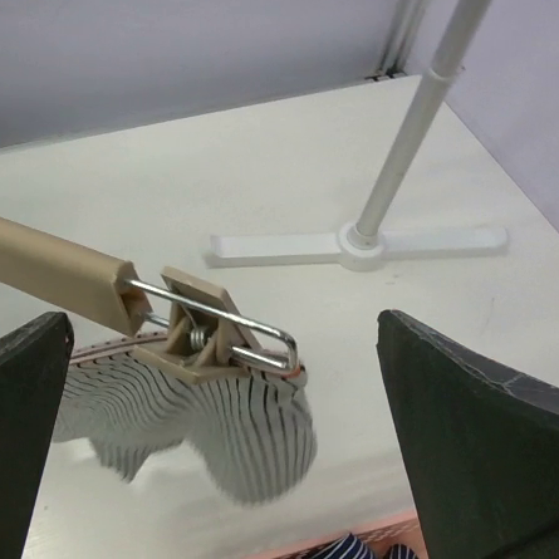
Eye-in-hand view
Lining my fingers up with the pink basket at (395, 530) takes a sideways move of 5.3 in to the right.
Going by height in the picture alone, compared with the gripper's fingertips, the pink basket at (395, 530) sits lower.
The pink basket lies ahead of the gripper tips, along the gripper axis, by 0.9 in.
